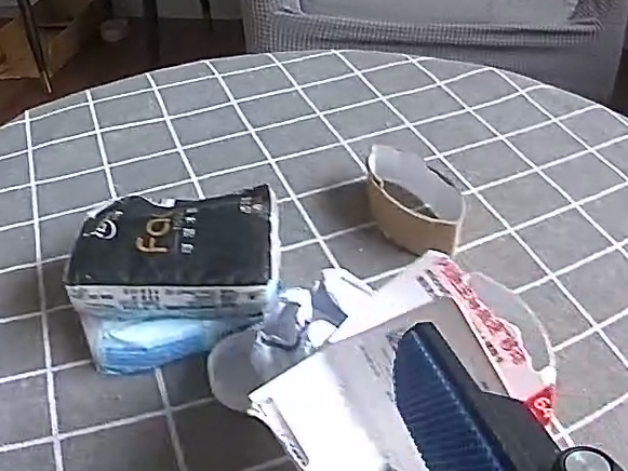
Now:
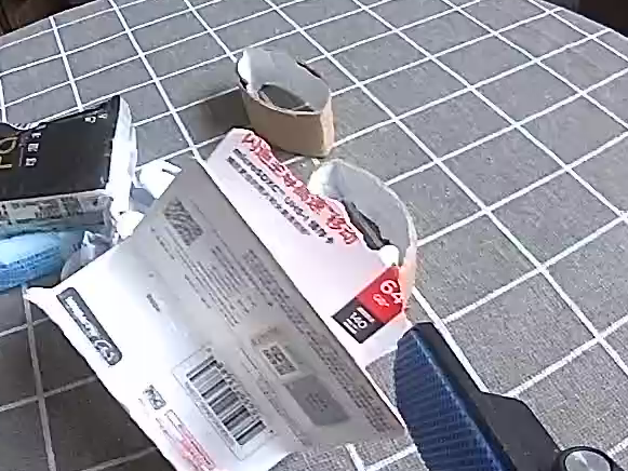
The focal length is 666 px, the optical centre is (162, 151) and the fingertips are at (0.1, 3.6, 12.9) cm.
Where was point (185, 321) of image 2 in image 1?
[370, 431]
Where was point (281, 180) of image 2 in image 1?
[467, 304]
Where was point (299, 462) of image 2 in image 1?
out of view
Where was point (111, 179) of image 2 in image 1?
[273, 276]
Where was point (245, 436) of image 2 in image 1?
out of view
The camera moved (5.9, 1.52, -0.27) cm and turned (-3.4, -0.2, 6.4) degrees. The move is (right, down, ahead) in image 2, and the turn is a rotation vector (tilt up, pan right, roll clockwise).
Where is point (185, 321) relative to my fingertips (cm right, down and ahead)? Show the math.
Same point in image 1: (370, 431)
Lens distortion: too large to triangulate
Depth ≈ 17.0 cm
Right of the camera = (x - centre x) * depth / focal length = (185 - 162) * 17.0 / 666 = 0.6 cm
Down from the camera = (y - centre y) * depth / focal length = (321 - 151) * 17.0 / 666 = 4.3 cm
Offset = (right, down, depth) - fingertips = (0.6, 4.3, 17.0) - (0.1, 3.6, 12.9) = (0.5, 0.7, 4.1) cm
Would the fingertips close on that exact spot? no
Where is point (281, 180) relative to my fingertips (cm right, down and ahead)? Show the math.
Same point in image 1: (467, 304)
Lens distortion: too large to triangulate
Depth ≈ 17.6 cm
Right of the camera = (x - centre x) * depth / focal length = (281 - 162) * 17.6 / 666 = 3.1 cm
Down from the camera = (y - centre y) * depth / focal length = (180 - 151) * 17.6 / 666 = 0.8 cm
Offset = (right, down, depth) - fingertips = (3.1, 0.8, 17.6) - (0.1, 3.6, 12.9) = (3.0, -2.8, 4.7) cm
Would the fingertips close on that exact spot? no
